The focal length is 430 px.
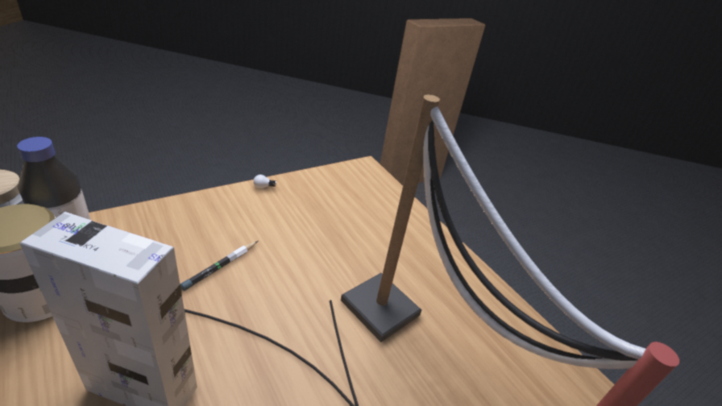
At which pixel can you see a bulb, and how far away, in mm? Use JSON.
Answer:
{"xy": [263, 182], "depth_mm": 704}

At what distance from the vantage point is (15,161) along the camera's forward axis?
2.179m

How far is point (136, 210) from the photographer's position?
0.634 metres

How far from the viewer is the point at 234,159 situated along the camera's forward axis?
2.460 metres

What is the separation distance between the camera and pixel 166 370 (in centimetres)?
36.4

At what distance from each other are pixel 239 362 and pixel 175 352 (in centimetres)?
10.8

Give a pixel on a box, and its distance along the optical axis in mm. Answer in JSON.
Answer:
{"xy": [116, 309], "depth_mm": 318}

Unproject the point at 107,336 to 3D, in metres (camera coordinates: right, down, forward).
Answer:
(-0.201, 0.106, 0.345)

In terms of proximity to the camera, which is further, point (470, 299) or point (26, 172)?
point (26, 172)

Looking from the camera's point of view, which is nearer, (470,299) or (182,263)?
(470,299)

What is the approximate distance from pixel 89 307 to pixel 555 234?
2.330 meters

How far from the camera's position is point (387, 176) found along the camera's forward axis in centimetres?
79.7

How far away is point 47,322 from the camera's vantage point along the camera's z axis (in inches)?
18.58

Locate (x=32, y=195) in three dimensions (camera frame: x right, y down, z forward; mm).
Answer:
(-351, -8, 465)

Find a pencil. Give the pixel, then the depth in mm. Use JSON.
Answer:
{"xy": [215, 267], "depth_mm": 555}

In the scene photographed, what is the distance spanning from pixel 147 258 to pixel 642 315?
7.103ft

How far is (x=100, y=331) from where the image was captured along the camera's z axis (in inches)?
13.55

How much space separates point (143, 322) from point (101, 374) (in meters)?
0.121

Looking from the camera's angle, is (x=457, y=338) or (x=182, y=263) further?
(x=182, y=263)

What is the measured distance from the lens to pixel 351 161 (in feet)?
2.700
